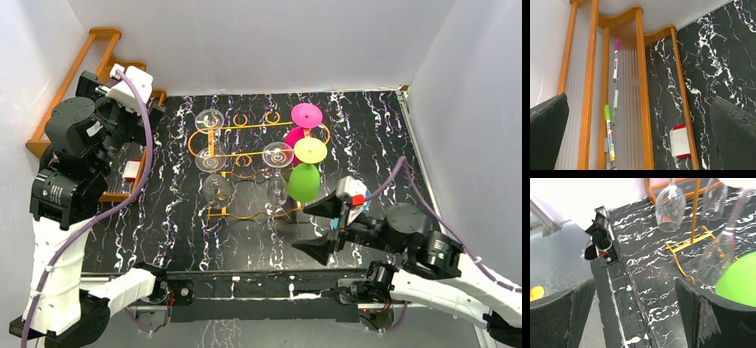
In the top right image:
Looking at the red-and-white block at (680, 141), how wide is it (inches)? No need to be exact. Leave out the unit.
Answer: 2
What does the red-and-white block at (680, 141) measure lengthwise (inches)? No need to be exact. Leave out the unit.
Answer: 3
